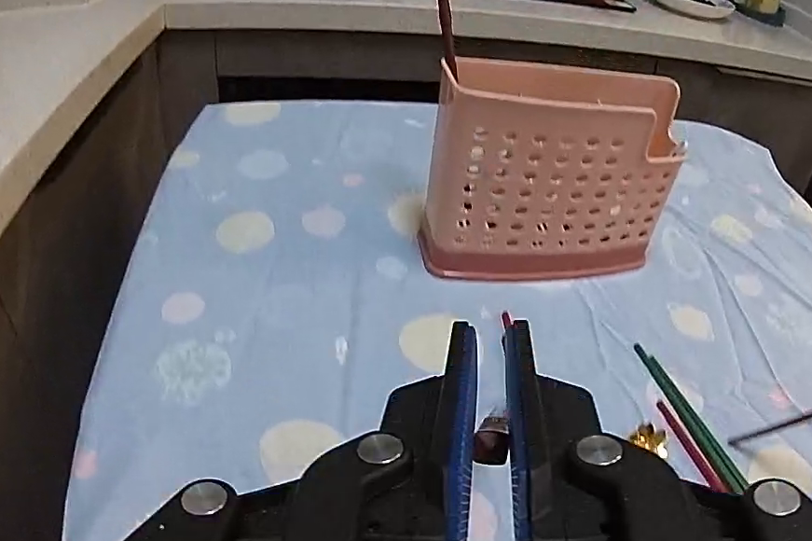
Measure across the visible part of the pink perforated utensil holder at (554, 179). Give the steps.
Actual size ~ 15.8 cm
Edges: (544, 278), (564, 66)
Size in the image = sqrt((564 - 544)**2 + (278 - 66)**2) = 213 px
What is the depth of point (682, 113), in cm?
100.5
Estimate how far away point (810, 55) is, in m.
1.029
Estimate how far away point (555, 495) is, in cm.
7.2
